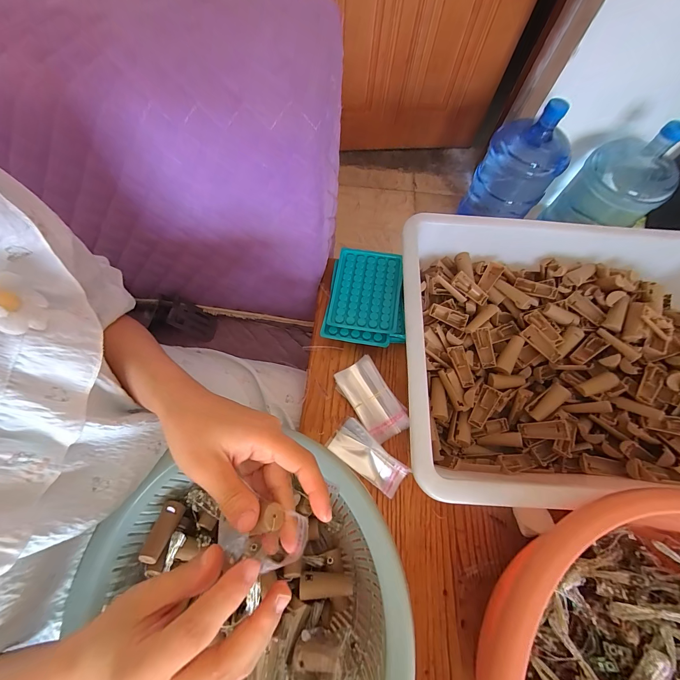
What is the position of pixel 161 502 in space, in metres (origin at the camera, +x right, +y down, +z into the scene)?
(-0.183, 0.167, 0.316)

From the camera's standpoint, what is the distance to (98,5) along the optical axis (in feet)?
1.005

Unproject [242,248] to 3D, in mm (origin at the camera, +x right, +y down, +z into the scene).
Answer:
(-132, -124, 418)

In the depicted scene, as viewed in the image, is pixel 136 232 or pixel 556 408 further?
pixel 136 232

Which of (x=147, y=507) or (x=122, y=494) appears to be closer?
(x=122, y=494)

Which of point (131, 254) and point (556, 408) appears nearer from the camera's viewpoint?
point (556, 408)

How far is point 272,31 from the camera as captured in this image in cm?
28.8

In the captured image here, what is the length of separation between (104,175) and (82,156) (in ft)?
0.076

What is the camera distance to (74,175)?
0.348 metres

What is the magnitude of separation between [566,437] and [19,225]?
0.501 metres

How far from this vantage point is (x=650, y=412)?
1.105 ft

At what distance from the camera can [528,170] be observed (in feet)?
2.843

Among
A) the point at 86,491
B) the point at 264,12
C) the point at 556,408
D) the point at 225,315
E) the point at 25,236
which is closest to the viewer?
the point at 25,236

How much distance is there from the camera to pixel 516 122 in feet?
2.823

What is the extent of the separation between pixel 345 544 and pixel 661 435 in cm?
36.4

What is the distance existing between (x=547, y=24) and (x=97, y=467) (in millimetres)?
1289

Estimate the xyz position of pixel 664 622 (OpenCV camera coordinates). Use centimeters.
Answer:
(29.0, 25.3, 27.4)

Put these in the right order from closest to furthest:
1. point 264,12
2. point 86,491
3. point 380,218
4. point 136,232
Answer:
1. point 86,491
2. point 264,12
3. point 136,232
4. point 380,218

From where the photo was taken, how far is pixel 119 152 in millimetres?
324

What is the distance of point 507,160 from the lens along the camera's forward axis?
0.941 m

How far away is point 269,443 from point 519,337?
12.82 inches

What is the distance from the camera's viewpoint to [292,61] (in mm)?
280

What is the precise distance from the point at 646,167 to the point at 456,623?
1163 mm
